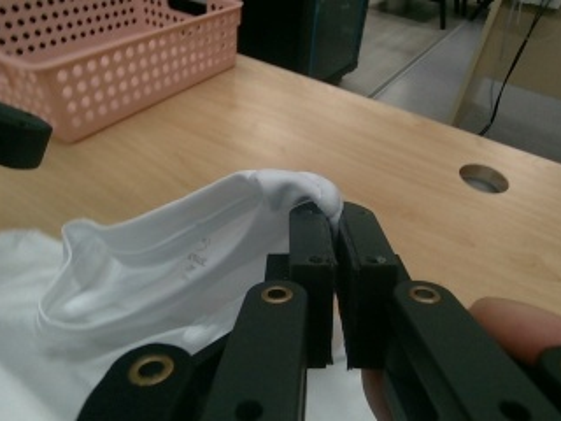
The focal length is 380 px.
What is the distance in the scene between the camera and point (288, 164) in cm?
38.5

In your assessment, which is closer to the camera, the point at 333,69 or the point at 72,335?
the point at 72,335

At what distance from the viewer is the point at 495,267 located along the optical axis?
0.295 metres

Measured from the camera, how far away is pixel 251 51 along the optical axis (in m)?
1.631

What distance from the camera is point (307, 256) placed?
0.258 ft

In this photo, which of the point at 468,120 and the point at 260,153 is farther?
the point at 468,120

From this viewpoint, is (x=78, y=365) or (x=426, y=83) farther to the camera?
(x=426, y=83)

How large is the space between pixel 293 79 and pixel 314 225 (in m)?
0.477

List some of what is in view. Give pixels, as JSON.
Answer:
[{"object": "white cloth", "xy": [188, 237]}]

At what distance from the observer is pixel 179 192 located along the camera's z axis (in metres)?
0.346

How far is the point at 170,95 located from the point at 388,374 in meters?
0.461

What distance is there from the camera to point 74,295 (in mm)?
236

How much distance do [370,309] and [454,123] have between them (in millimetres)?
1752

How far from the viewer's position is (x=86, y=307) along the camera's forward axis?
0.748 feet

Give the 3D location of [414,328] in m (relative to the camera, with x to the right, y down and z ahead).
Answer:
(0.021, 0.019, 0.060)

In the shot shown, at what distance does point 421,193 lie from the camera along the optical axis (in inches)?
14.16

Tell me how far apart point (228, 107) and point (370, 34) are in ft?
8.537

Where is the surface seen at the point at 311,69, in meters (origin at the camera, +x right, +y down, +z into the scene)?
(0.137, -0.625, 1.679)
